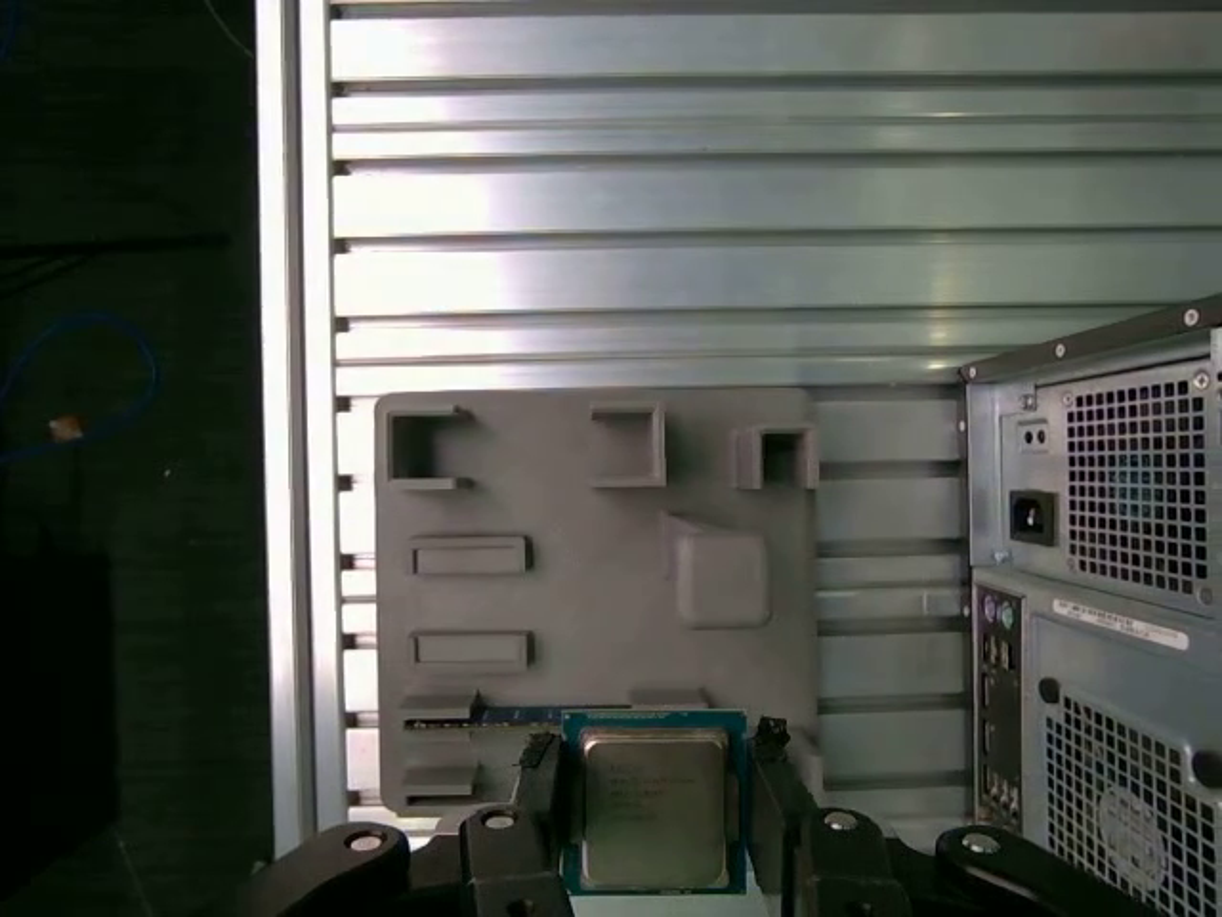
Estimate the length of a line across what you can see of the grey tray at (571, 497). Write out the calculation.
Physical size ~ 21.7 cm
Edge pixels: (379, 600), (814, 592)
Size in pixels = sqrt((814 - 379)**2 + (600 - 592)**2) = 435 px
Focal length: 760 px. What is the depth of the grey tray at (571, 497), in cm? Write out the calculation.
Depth = focal length * physical size / size in pixels = 760 * 21.7 / 435 = 37.9 cm
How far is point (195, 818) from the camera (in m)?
1.213
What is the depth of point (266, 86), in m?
0.380
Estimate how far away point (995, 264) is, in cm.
38.5
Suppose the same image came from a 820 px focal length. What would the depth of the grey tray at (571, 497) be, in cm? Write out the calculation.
Depth = focal length * physical size / size in pixels = 820 * 21.7 / 435 = 40.9 cm
